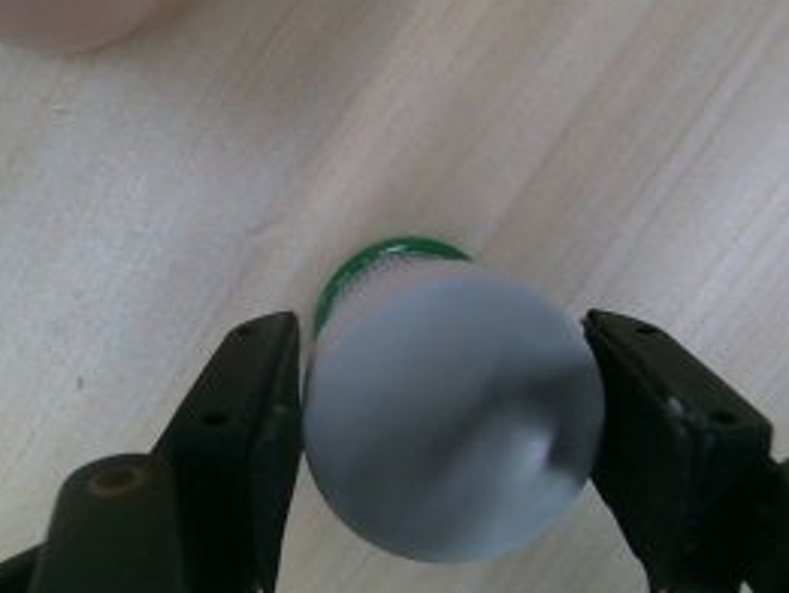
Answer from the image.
will need to grip the small bottle located at (454, 391), how wide is it
Reply in plain English.
4.1 centimeters wide.

